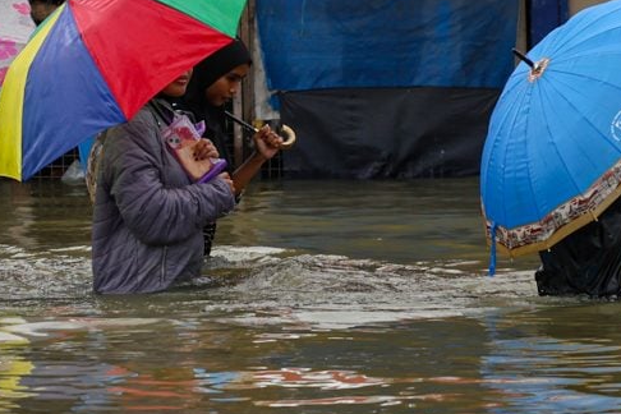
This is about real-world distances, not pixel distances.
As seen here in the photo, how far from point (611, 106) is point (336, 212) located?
42.2 feet

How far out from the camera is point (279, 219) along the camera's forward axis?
26.5 meters

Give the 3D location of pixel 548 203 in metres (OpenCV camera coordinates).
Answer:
(0.95, -0.01, 15.05)

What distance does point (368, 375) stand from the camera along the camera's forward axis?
12299mm

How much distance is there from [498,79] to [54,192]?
475cm

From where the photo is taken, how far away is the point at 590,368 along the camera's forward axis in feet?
40.4

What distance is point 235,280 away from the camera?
17.6 meters

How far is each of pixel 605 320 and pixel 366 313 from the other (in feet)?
3.97

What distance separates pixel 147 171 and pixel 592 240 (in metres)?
1.91

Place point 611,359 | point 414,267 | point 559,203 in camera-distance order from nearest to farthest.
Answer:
point 611,359, point 559,203, point 414,267

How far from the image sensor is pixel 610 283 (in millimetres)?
15782

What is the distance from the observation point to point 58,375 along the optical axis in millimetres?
12488

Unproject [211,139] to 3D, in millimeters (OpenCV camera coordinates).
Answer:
(-473, -321, 18013)

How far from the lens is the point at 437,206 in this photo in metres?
28.5

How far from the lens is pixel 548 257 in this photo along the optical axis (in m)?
16.0

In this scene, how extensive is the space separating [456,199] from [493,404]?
18.8 meters

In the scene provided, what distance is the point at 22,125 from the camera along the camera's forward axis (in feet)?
50.9

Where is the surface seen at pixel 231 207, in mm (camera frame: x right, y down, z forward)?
(-346, 3, 16578)

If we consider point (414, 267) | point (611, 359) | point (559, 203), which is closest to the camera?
point (611, 359)

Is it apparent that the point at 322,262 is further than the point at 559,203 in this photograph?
Yes

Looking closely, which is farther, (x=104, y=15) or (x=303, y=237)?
(x=303, y=237)

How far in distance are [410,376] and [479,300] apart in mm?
4019

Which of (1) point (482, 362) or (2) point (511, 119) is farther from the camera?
(2) point (511, 119)
